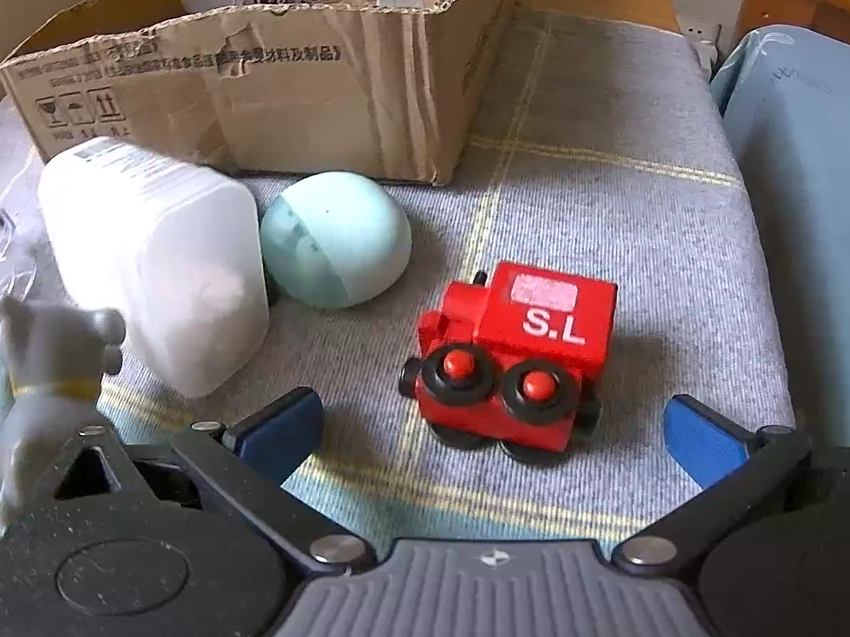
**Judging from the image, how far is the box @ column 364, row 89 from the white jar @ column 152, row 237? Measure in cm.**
They're about 9.2 centimetres apart.

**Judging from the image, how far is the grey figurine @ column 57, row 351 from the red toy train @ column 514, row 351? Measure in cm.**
They're about 12.8 centimetres apart.

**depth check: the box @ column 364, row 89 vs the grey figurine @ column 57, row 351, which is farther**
The box is further.

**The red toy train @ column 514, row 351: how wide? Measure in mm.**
It's about 48 millimetres across.

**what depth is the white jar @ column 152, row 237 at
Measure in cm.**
The camera is 11.1 centimetres from the white jar @ column 152, row 237.

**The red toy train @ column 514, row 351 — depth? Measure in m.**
Its depth is about 0.134 metres.

